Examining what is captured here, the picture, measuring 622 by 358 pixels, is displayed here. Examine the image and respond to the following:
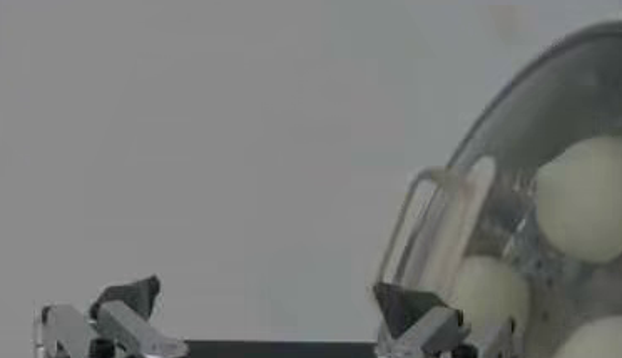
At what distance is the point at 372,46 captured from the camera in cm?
66.1

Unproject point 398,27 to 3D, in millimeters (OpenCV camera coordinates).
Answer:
(103, -180, 664)

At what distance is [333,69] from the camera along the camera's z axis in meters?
0.658

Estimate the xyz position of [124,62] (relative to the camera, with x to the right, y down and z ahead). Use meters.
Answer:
(-0.221, -0.137, 0.625)

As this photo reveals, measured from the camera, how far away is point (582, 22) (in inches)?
27.41

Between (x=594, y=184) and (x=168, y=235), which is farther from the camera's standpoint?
(x=168, y=235)

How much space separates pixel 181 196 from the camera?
632 mm

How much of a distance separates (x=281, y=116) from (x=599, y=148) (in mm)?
360

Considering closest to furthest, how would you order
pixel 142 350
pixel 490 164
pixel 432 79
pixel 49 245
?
pixel 142 350, pixel 490 164, pixel 49 245, pixel 432 79

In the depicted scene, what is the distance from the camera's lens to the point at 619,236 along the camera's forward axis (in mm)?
356

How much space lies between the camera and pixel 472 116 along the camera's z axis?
2.239ft

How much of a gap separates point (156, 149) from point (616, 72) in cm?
46.1

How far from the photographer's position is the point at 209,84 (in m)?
0.641

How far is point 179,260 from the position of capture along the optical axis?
2.055 ft

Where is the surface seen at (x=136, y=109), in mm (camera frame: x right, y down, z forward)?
(-206, -81, 626)

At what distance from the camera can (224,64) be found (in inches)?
25.30

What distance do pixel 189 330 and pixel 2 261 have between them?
9.01 inches

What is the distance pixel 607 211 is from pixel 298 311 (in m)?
0.368

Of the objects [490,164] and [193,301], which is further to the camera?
[193,301]

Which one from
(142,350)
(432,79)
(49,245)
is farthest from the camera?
(432,79)

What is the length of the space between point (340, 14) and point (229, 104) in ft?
0.557

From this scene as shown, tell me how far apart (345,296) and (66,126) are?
38.2cm

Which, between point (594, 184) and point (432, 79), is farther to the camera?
point (432, 79)
